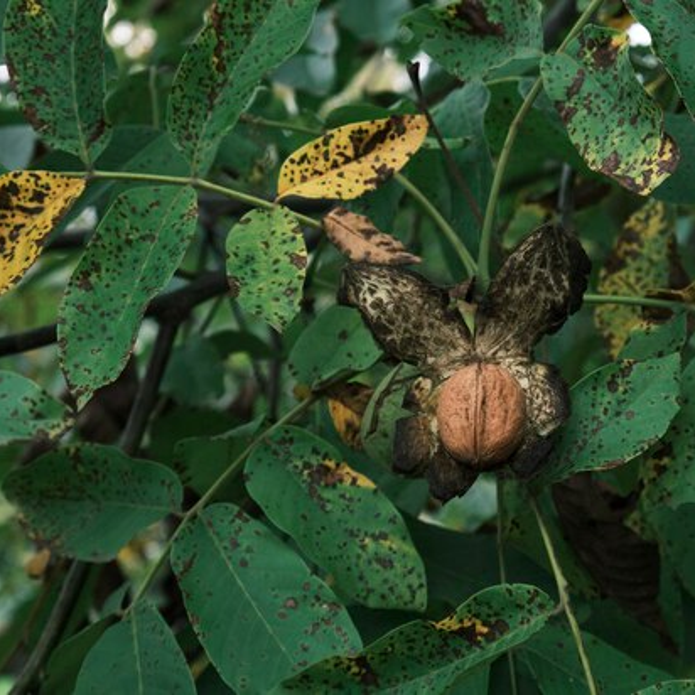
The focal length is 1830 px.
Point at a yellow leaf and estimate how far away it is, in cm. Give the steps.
Pixel: (351, 159)
Endpoints: (277, 188), (425, 129)
Span in the image = sqrt((425 - 277)**2 + (188 - 129)**2) = 159 px
True span ~ 5.9 cm
Depth = focal length * true span / span in the image = 1830 * 5.9 / 159 = 67.9 cm
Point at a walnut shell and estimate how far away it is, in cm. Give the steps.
Pixel: (481, 415)
Endpoints: (479, 468), (481, 363)
Span in the image = sqrt((481 - 479)**2 + (468 - 363)**2) = 105 px
True span ~ 3.7 cm
Depth = focal length * true span / span in the image = 1830 * 3.7 / 105 = 64.5 cm
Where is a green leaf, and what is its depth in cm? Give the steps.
Pixel: (120, 282)
Endpoints: (71, 392), (169, 186)
Span in the image = sqrt((169 - 71)**2 + (392 - 186)**2) = 228 px
True span ~ 8.0 cm
Depth = focal length * true span / span in the image = 1830 * 8.0 / 228 = 64.2 cm
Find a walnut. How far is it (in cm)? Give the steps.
Pixel: (479, 361)
Endpoints: (436, 496), (537, 230)
Span in the image = sqrt((537 - 436)**2 + (496 - 230)**2) = 285 px
True span ~ 10.3 cm
Depth = focal length * true span / span in the image = 1830 * 10.3 / 285 = 66.1 cm
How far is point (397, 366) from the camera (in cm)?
68.6
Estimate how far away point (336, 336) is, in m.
0.738
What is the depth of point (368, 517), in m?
0.679
